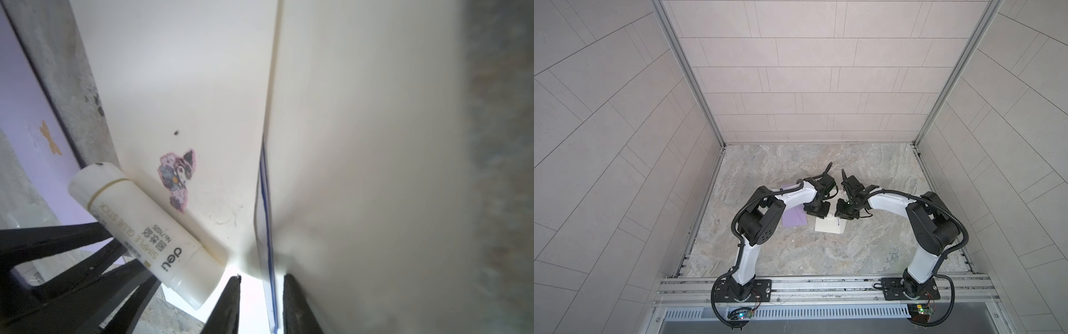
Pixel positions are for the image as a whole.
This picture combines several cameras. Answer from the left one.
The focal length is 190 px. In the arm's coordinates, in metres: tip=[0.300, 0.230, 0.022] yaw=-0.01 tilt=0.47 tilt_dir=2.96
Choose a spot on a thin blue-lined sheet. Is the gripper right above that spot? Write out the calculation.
Thin blue-lined sheet: pixel (268, 231)
Where the gripper would land: (262, 273)
Gap right in the image ≈ 0.003 m
Gap up in the image ≈ 0.027 m
Image right, in the arm's axes = (cos(yaw), sin(yaw)) = (cos(-0.01), sin(-0.01)) = (1.000, -0.010)
Image up, in the arm's axes = (-sin(yaw), cos(yaw)) = (0.010, 1.000)
Move = gap right × image right + gap up × image up = 0.003 × (1.000, -0.010) + 0.027 × (0.010, 1.000) = (0.003, 0.027) m
New position = tip + move = (0.300, 0.230) + (0.003, 0.027) = (0.303, 0.257) m
Distance to move = √(0.003² + 0.027²) = 0.027 m
Lined up (within 0.02 m)? 0.027 ≥ 0.02, so no
